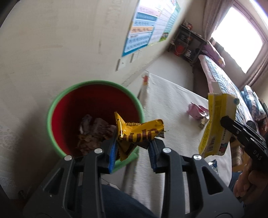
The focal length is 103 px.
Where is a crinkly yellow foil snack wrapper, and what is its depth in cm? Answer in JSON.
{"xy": [139, 132], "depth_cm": 10.0}
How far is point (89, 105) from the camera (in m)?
0.346
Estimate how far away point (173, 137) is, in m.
0.283
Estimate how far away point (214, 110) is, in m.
0.118
